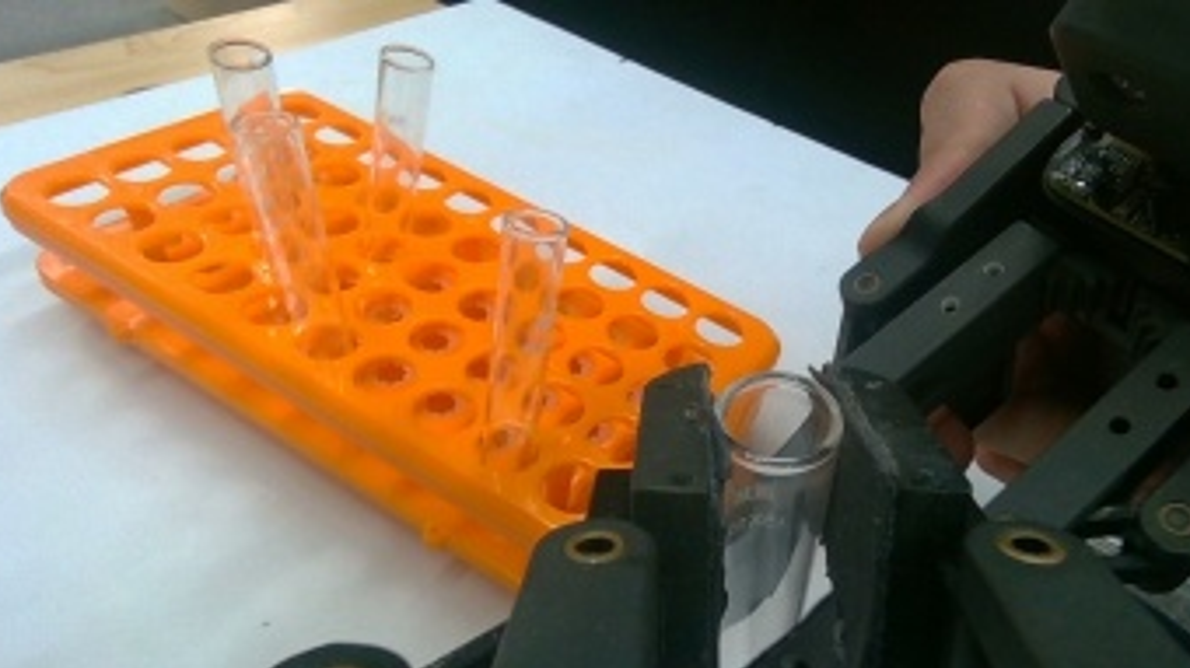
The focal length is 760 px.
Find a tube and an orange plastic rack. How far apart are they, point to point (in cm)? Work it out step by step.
Tube: pixel (533, 229), depth ≈ 17.5 cm
Orange plastic rack: pixel (134, 218), depth ≈ 25.4 cm
Difference across the image ≈ 15.3 cm
Depth difference = 25.4 − 17.5 = 7.9 cm
Total distance = √(difference across the image² + depth difference²) = √(15.3² + 7.9²) = 17.2 cm
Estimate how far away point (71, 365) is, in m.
0.26
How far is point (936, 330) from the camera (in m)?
0.14
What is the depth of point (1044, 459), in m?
0.12
